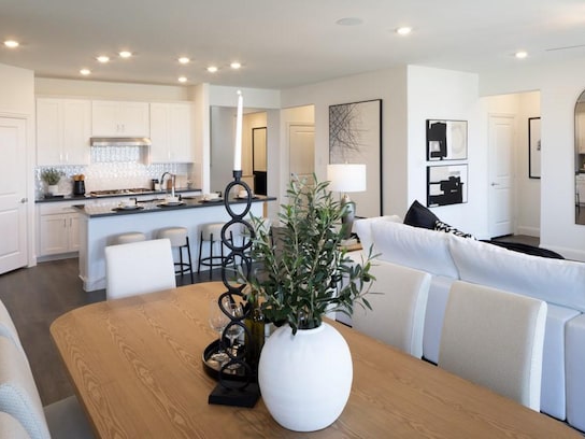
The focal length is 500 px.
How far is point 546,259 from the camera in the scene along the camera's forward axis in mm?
2686

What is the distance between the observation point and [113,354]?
74.0 inches

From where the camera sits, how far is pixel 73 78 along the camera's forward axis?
7832 millimetres

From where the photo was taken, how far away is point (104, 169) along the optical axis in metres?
8.15

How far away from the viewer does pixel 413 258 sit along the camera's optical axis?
139 inches

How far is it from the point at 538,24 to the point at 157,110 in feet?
19.0

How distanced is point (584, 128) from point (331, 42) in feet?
12.4

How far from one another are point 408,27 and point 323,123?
11.6ft

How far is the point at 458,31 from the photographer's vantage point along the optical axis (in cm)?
503

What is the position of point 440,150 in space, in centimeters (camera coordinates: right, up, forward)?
(216, 101, 726)

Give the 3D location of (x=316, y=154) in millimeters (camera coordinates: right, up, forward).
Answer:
(410, 1097, 8452)

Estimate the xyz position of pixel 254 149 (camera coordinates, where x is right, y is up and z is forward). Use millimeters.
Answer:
(-850, 1576, 11257)

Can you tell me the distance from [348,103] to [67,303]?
4.83 meters

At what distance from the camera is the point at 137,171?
8473mm

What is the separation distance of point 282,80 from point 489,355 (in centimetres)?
698

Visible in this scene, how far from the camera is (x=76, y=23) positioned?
185 inches

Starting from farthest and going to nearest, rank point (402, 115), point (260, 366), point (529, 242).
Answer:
point (529, 242) > point (402, 115) > point (260, 366)

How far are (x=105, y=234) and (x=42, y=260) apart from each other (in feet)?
6.86

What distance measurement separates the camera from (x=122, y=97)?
27.1 ft

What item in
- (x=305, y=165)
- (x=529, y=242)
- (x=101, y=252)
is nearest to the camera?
(x=101, y=252)

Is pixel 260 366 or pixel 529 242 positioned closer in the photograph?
pixel 260 366

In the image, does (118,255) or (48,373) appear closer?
(118,255)

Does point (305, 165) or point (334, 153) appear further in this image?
point (305, 165)
